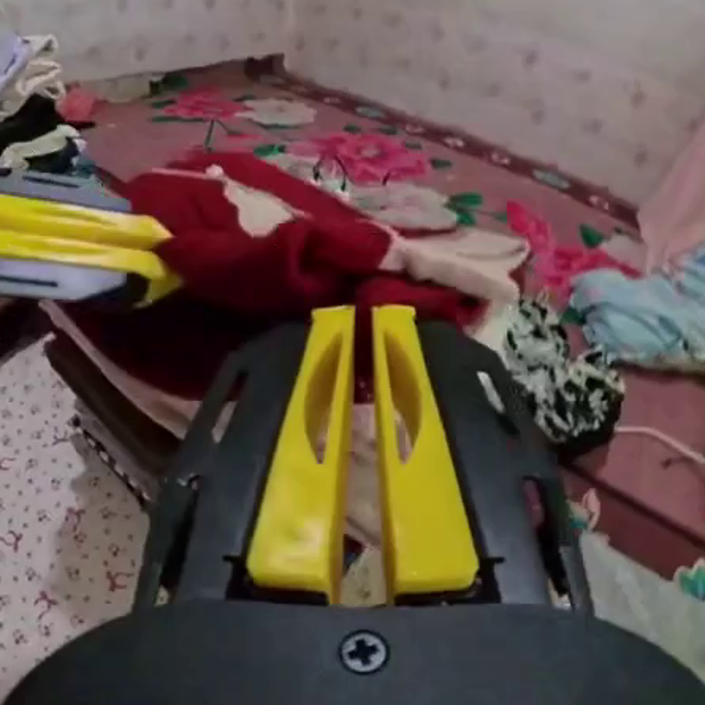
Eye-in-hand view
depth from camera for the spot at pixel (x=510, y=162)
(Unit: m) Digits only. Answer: 1.810
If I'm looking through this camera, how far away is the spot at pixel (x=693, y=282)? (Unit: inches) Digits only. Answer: 39.9
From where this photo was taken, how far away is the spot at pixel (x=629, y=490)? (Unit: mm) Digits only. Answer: 725
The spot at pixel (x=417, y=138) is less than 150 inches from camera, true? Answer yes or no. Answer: yes
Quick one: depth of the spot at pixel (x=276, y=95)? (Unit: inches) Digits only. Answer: 81.9
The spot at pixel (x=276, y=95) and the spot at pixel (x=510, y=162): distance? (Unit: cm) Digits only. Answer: 126.9
